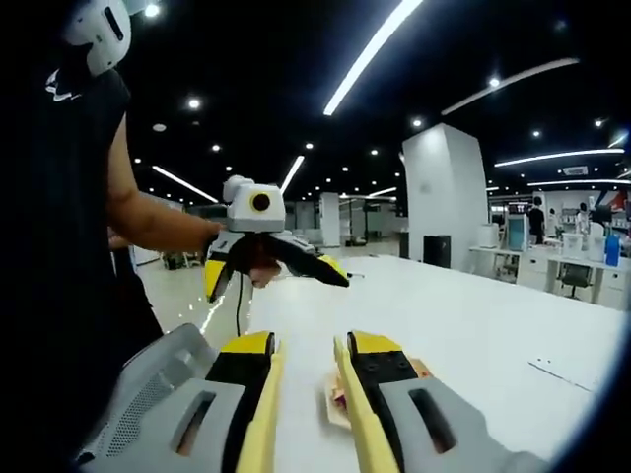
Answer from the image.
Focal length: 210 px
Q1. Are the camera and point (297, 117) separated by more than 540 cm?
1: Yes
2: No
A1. 2

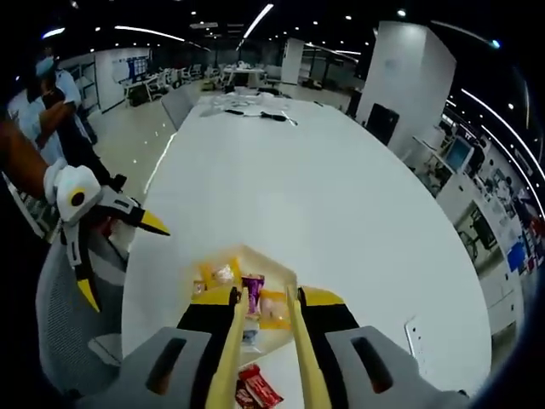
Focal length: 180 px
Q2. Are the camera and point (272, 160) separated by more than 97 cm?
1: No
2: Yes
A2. 1

